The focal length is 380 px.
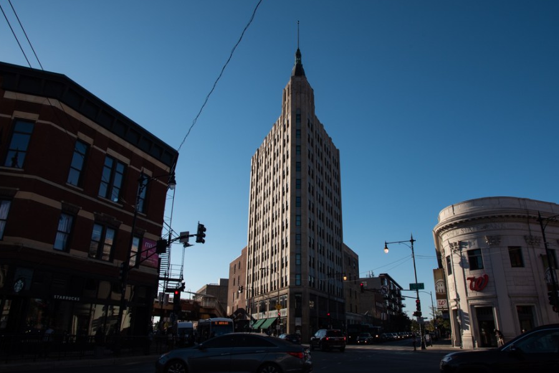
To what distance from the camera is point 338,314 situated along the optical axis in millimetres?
71222

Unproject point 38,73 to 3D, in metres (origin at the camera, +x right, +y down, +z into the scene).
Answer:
(-13.69, -6.45, 22.73)

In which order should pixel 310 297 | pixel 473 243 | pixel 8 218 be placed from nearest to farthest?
pixel 8 218 < pixel 473 243 < pixel 310 297

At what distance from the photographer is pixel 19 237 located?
20.1 metres

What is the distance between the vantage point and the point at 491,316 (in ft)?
117

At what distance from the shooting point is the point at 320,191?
233 ft

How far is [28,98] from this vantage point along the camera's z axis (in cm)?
2254

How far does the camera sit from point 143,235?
28.0 meters

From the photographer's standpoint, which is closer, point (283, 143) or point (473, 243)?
point (473, 243)

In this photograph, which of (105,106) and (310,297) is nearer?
(105,106)

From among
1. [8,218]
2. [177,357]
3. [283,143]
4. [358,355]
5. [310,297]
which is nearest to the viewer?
[177,357]

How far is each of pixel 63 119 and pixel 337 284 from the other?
6038 cm

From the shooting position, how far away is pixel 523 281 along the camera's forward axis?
35.9 metres

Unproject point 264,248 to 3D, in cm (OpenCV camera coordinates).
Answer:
(-273, 1167, 7157)

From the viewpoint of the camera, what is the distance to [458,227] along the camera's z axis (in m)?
40.0

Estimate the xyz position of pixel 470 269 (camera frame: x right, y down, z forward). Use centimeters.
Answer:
(1952, 855, 3817)

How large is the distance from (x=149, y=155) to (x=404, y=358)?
74.4ft

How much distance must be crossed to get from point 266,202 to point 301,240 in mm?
15204

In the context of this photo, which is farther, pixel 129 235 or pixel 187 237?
pixel 129 235

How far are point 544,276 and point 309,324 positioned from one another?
33.3 m

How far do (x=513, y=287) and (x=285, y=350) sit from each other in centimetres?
3389

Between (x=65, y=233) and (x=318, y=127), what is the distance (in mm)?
58610

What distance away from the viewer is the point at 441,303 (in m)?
40.6
